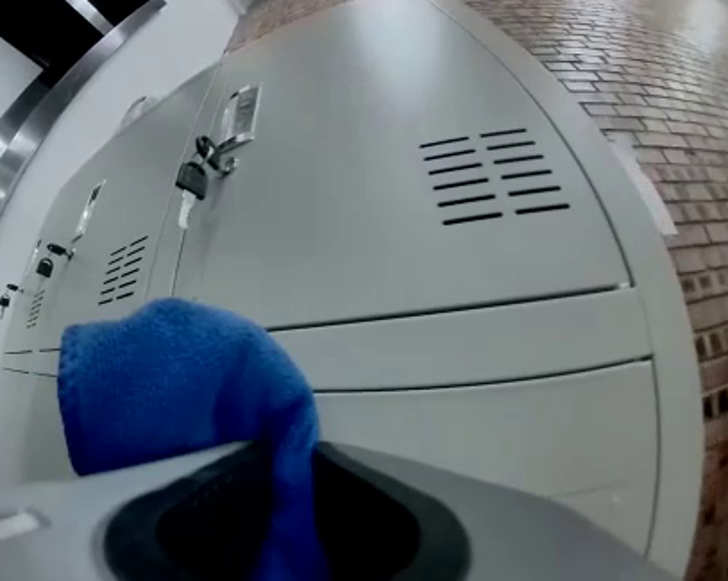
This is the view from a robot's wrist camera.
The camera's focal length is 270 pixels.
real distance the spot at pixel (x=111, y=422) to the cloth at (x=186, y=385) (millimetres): 29
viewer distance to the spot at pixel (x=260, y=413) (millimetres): 89
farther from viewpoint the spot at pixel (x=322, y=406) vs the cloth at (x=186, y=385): spot at pixel (x=322, y=406)
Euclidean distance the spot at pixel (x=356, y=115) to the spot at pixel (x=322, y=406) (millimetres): 190
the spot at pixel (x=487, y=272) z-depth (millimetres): 123
